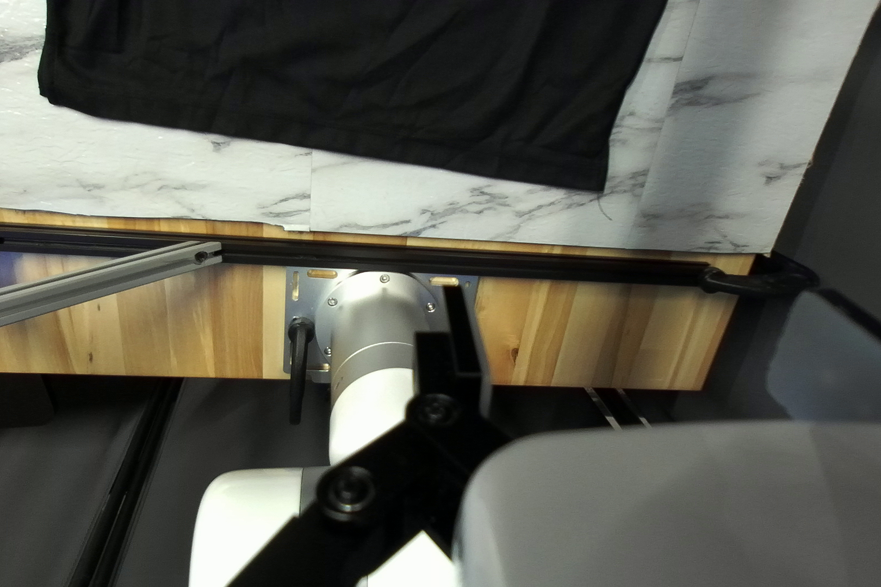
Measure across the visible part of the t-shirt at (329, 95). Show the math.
Physical size: about 47.1 cm
Edge pixels: (43, 95), (623, 95)
Size in pixels = 623 - 43 = 580 px
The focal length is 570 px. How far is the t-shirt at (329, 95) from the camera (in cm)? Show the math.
Depth = focal length * physical size / size in pixels = 570 * 47.1 / 580 = 46.3 cm
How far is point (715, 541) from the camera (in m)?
0.065
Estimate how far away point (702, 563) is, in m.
0.063
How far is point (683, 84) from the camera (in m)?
0.493
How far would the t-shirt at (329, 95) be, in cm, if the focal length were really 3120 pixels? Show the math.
Depth = focal length * physical size / size in pixels = 3120 * 47.1 / 580 = 253.4 cm
